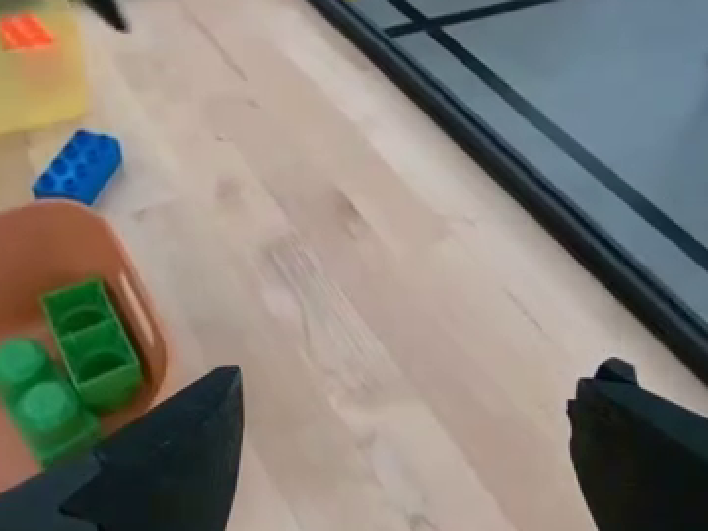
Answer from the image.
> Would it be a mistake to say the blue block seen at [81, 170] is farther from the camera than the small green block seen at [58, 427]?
no
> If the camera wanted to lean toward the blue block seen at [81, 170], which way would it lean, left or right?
left
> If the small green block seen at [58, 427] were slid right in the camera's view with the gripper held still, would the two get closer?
yes
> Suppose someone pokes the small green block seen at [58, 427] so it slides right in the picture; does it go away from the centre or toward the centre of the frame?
toward the centre
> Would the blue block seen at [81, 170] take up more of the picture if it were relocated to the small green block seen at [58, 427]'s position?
yes
